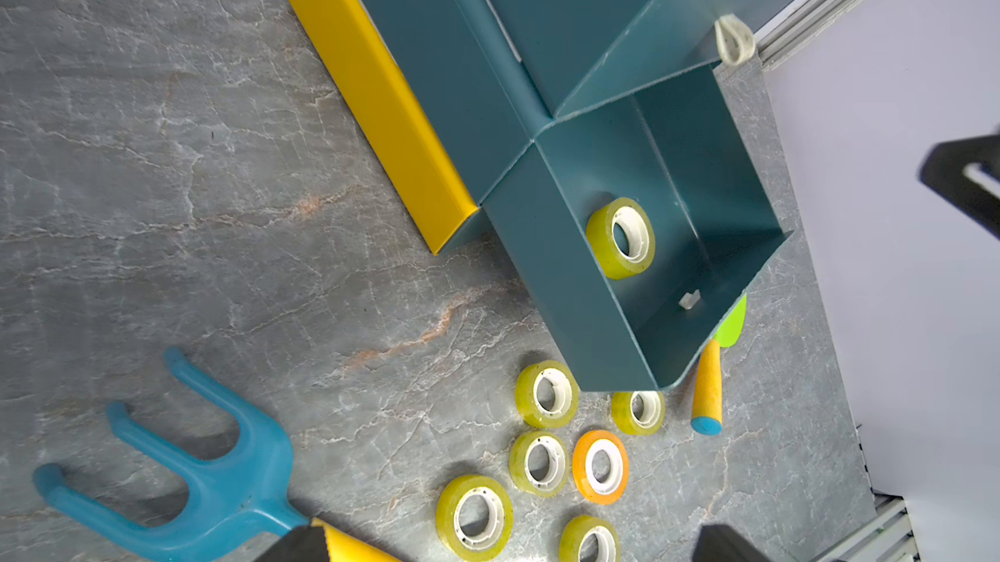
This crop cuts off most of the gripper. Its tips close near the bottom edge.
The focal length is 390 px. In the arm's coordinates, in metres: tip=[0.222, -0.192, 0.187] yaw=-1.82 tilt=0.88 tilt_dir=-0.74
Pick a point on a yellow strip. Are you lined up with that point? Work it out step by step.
Yellow strip: at (349, 44)
Going straight down, the gripper lands at: (362, 483)
Offset right in the picture ≈ -0.041 m
Offset up in the picture ≈ 0.240 m
Picture right, in the arm's axes = (cos(yaw), sin(yaw)) = (cos(-1.82), sin(-1.82)) = (-0.247, -0.969)
Picture up, in the arm's axes = (-sin(yaw), cos(yaw)) = (0.969, -0.247)
Move = offset right · picture right + offset up · picture up = -0.041 · (-0.247, -0.969) + 0.240 · (0.969, -0.247) = (0.243, -0.020) m
Target = tip + move = (0.222, -0.192) + (0.243, -0.020) = (0.465, -0.212) m
Length of the move = √(0.243² + (-0.020)²) = 0.244 m
Lined up (within 0.02 m)? 0.244 ≥ 0.02, so no
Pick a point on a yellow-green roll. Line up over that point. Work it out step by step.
Yellow-green roll: at (624, 214)
Going straight down, the gripper lands at: (362, 483)
Offset right in the picture ≈ 0.133 m
Offset up in the picture ≈ 0.159 m
Picture right, in the arm's axes = (cos(yaw), sin(yaw)) = (cos(-1.82), sin(-1.82)) = (-0.247, -0.969)
Picture up, in the arm's axes = (-sin(yaw), cos(yaw)) = (0.969, -0.247)
Move = offset right · picture right + offset up · picture up = 0.133 · (-0.247, -0.969) + 0.159 · (0.969, -0.247) = (0.121, -0.168) m
Target = tip + move = (0.222, -0.192) + (0.121, -0.168) = (0.343, -0.360) m
Length of the move = √(0.121² + (-0.168)²) = 0.207 m
Lined up already (within 0.02 m)? 0.207 ≥ 0.02, so no
